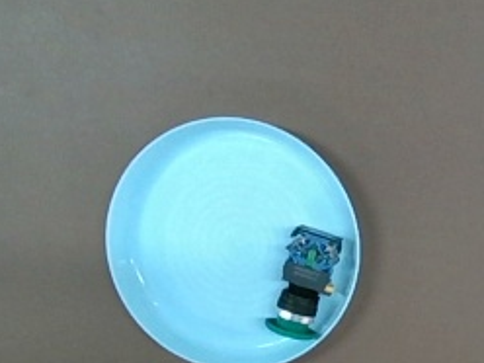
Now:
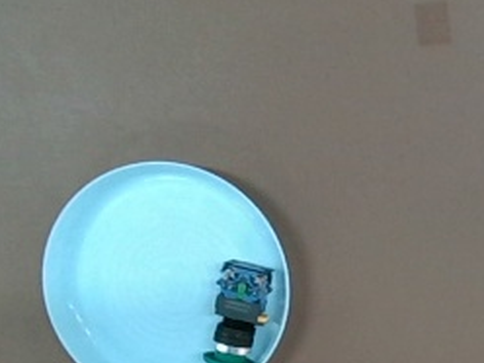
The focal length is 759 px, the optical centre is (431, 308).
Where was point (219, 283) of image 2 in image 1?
[288, 249]
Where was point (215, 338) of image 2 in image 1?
[279, 304]
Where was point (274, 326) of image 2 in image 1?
[339, 297]
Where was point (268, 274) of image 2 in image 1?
[338, 242]
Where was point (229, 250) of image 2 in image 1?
[299, 215]
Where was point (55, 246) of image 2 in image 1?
[121, 198]
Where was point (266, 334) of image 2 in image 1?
[330, 304]
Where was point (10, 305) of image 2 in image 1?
[69, 254]
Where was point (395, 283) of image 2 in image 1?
[465, 263]
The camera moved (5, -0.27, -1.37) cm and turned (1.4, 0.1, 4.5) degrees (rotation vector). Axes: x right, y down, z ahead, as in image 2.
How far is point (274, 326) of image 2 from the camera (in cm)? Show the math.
In image 1: (339, 297)
Lens distortion: small
Without the rotation = (339, 297) rotated by (-1.4, -0.1, -4.5) degrees = (338, 323)
Parallax in x = 338 - 274 = 64 px
Pixels from centre = 338 - 431 = -93 px
Depth = (focal length * move right - pixels from centre * move ahead) / parallax = (759 * 5 - (-93) * (-1.37)) / 64 = (3795 - 127.41) / 64 = 3667.59 / 64 = 57.3 cm
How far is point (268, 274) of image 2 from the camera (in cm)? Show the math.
In image 1: (338, 242)
Lens distortion: small
Without the rotation = (338, 242) rotated by (-1.4, -0.1, -4.5) degrees = (333, 268)
Parallax in x = 333 - 268 = 65 px
Pixels from centre = 333 - 431 = -98 px
Depth = (focal length * move right - pixels from centre * move ahead) / parallax = (759 * 5 - (-98) * (-1.37)) / 65 = (3795 - 134.26) / 65 = 3660.74 / 65 = 56.3 cm
